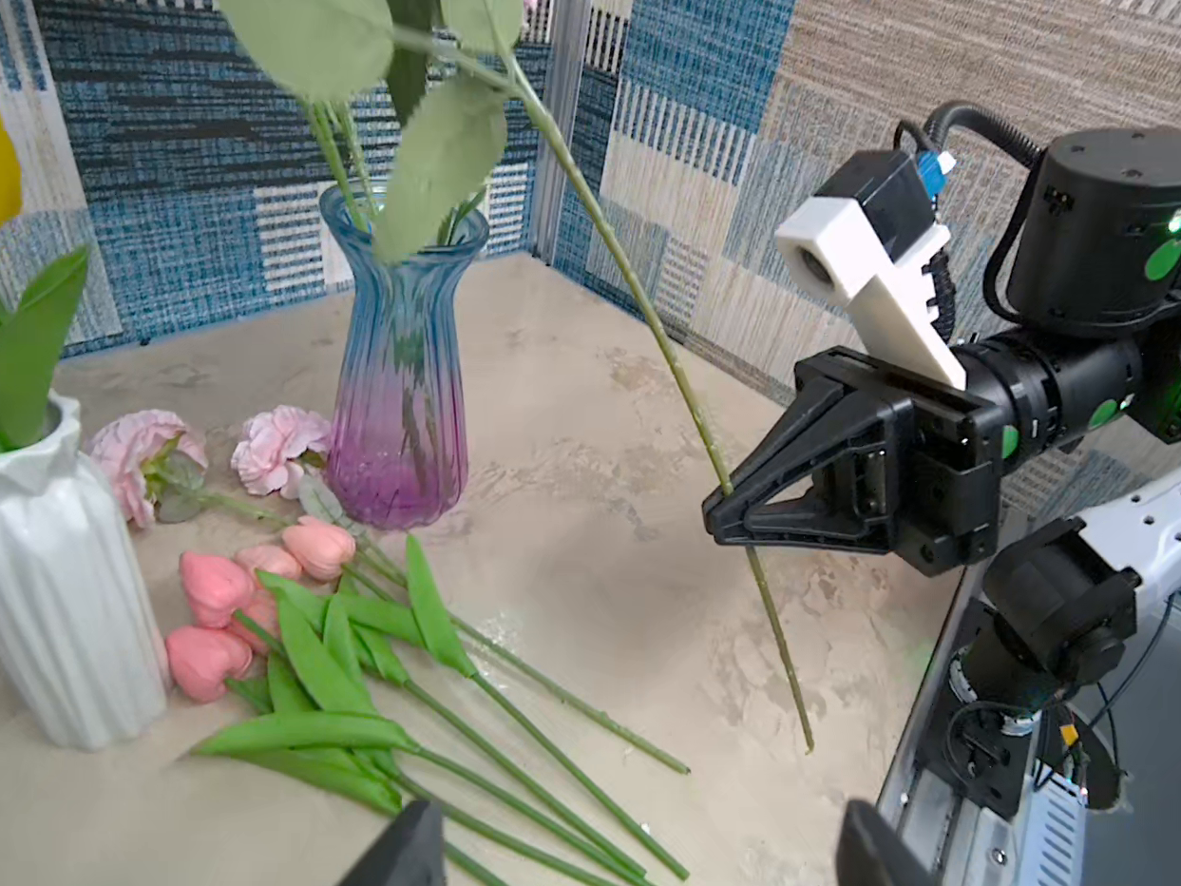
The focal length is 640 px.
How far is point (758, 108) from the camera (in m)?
0.766
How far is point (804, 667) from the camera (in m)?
0.501
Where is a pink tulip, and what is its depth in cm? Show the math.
Pixel: (210, 657)
Edges: (179, 628), (225, 679)
Size in the image = √((225 - 179)² + (679 - 628)²) = 69 px
Real size ≈ 3.8 cm
Distance from the camera = focal length · real size / size in the image = 640 · 3.8 / 69 = 35.2 cm
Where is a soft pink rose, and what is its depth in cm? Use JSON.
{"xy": [286, 431], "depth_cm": 48.3}
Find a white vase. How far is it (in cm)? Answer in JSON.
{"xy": [32, 538], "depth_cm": 25.4}
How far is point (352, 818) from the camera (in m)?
0.344
